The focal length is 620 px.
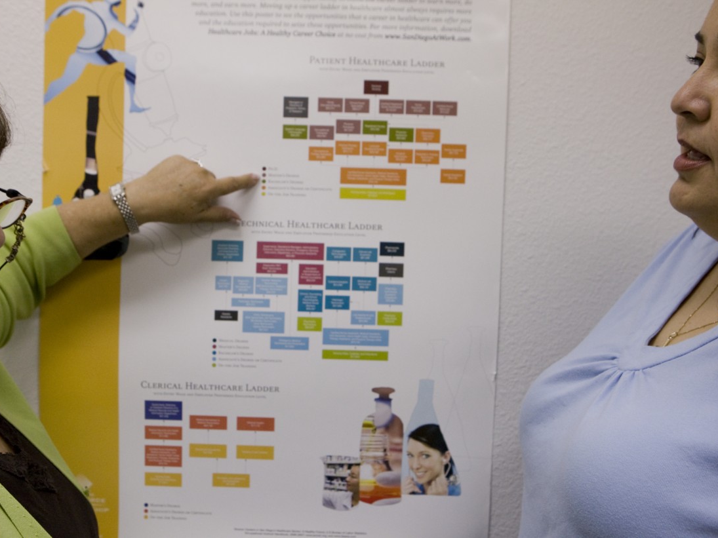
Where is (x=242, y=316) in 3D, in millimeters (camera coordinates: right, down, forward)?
(-196, 80, 1042)

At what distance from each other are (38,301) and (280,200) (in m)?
0.43

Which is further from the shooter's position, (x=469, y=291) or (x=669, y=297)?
(x=469, y=291)

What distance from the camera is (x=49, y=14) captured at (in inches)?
38.8

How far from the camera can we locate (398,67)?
1.02 m

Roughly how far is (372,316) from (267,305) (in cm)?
18

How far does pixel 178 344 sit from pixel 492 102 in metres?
0.66

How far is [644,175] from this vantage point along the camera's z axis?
1.08 m

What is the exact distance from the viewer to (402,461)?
3.53 ft

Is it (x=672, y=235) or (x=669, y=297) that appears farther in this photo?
(x=672, y=235)

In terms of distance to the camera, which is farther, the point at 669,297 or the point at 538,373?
the point at 538,373

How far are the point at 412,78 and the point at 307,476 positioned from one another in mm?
691

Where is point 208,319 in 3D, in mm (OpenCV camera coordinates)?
(-254, 85, 1040)

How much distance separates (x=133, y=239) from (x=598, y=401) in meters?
0.75

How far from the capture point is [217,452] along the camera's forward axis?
105 cm

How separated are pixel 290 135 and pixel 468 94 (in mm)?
300

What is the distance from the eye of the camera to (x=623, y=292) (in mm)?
1101

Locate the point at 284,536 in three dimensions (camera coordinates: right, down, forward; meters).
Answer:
(-0.13, 0.46, 1.08)

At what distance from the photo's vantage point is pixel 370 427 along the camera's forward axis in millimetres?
1066

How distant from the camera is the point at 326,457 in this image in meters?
1.07

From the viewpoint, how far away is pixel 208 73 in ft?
3.31
